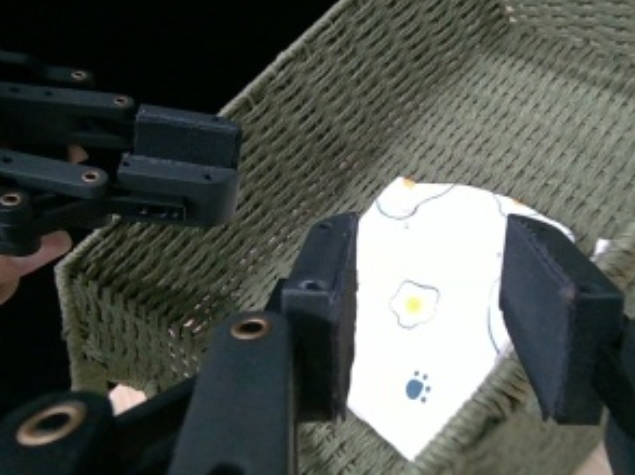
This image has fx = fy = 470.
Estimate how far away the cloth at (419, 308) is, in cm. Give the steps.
True size ≈ 15.2 cm
Endpoints: (358, 417), (487, 190)
Size in the image = √((487 - 358)² + (417 - 190)²) = 261 px
Distance from the camera = focal length · true size / size in the image = 470 · 15.2 / 261 = 27.4 cm
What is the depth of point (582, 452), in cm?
20.8
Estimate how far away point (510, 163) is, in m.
0.330
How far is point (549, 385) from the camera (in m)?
0.080
